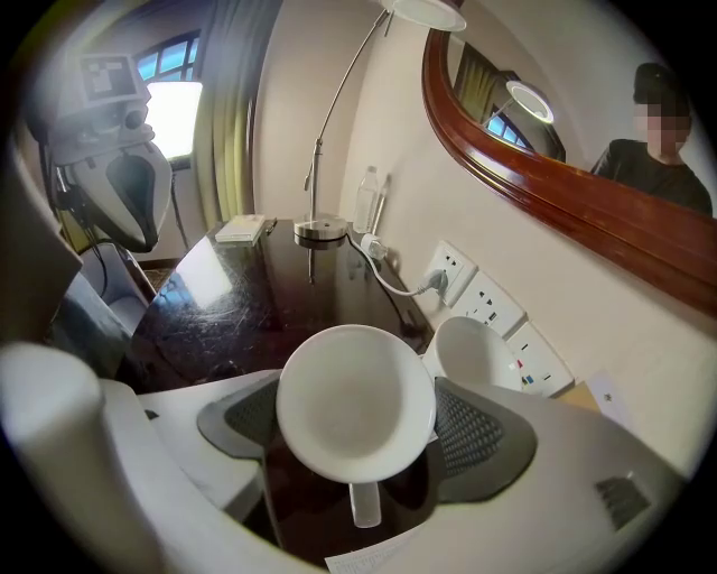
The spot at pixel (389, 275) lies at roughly 41.8 cm from the camera.
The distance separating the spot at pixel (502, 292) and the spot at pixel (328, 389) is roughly 22.8 cm.
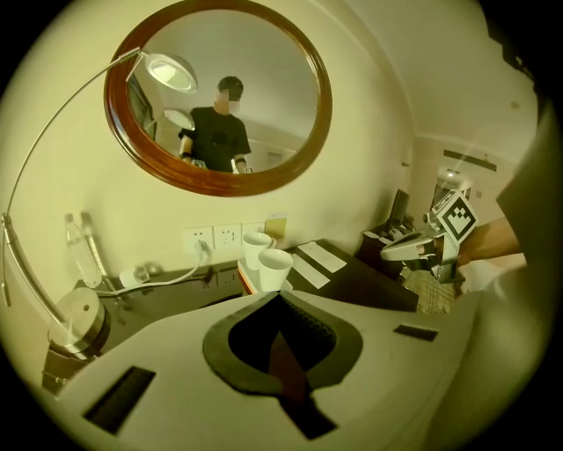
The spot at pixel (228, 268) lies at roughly 43.4 cm from the camera.
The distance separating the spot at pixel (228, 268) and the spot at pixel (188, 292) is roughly 15.6 cm.
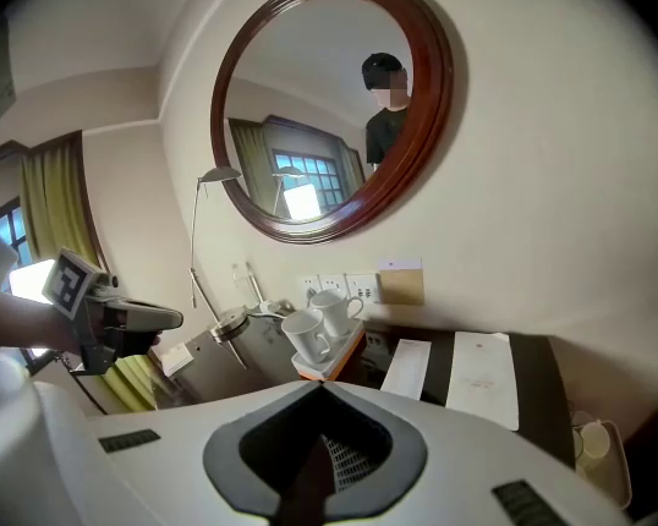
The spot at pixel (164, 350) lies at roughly 88.5 cm from the camera.
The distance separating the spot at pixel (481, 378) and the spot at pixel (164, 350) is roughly 156.7 cm.
